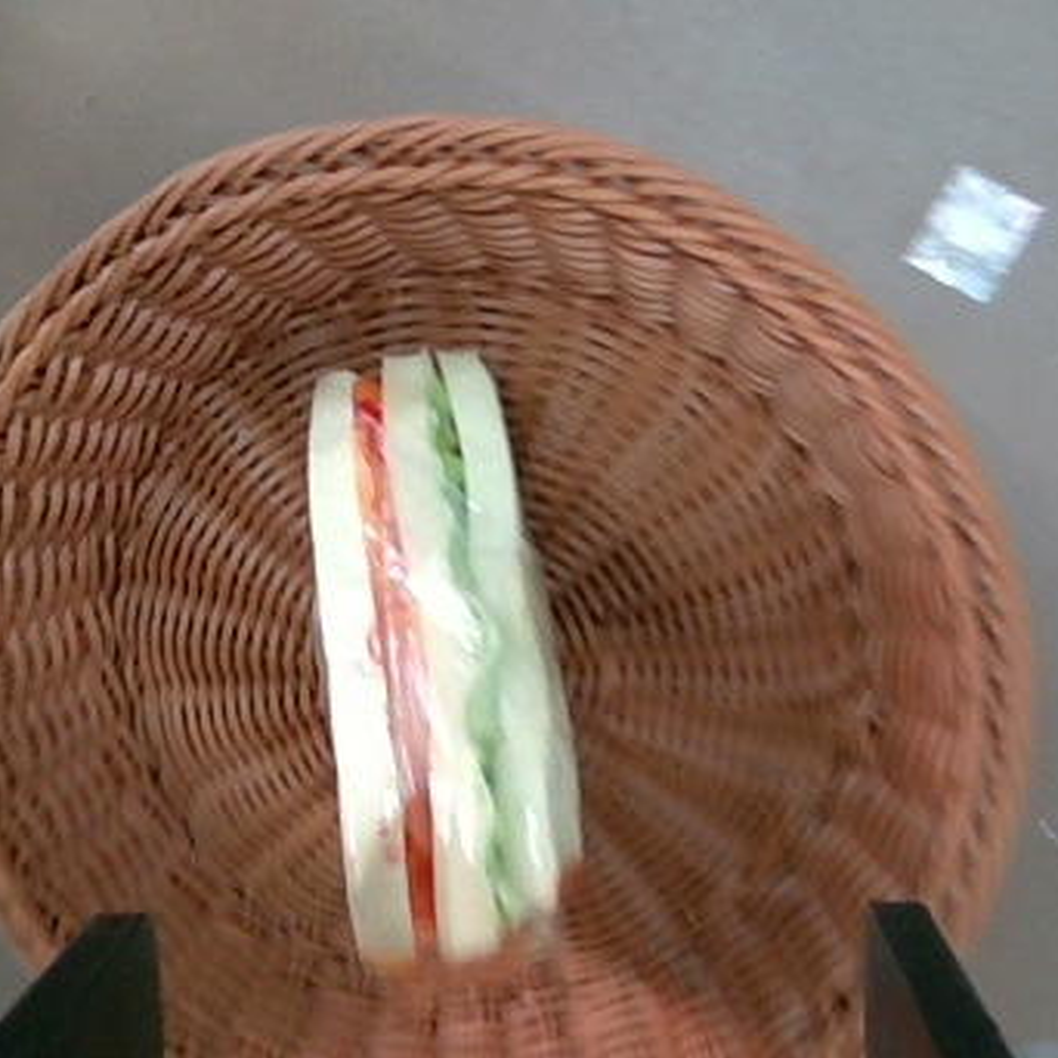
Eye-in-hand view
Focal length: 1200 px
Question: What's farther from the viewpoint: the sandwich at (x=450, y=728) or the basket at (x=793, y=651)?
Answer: Probably the basket.

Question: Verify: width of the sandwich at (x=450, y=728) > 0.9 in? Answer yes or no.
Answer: Yes

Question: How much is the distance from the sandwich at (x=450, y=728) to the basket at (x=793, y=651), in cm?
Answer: Around 12.1 cm.

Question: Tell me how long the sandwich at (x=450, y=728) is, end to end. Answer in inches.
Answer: Roughly 5.6 in.

